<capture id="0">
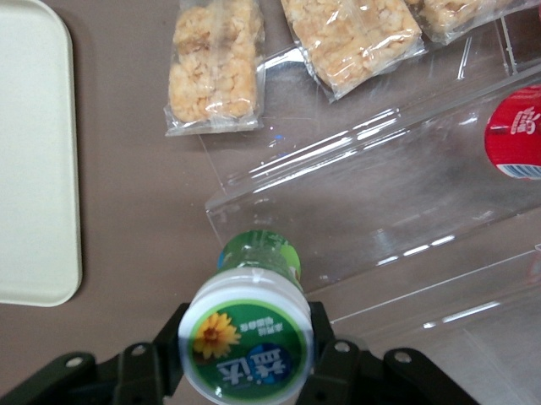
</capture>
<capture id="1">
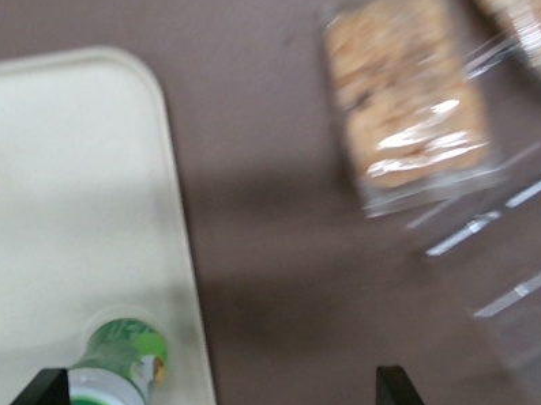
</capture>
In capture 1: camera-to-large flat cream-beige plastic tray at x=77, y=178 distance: 0.31 metres
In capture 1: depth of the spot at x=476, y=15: 0.29 metres
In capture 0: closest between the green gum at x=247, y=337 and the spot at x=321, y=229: the green gum at x=247, y=337
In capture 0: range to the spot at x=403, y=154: 0.28 metres
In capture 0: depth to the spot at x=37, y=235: 0.30 metres
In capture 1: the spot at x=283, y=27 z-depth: 0.29 metres
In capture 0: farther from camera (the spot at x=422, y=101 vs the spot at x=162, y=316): the spot at x=162, y=316
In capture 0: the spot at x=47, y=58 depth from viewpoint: 0.28 metres
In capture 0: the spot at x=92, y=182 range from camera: 0.29 metres
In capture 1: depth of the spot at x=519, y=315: 0.33 metres
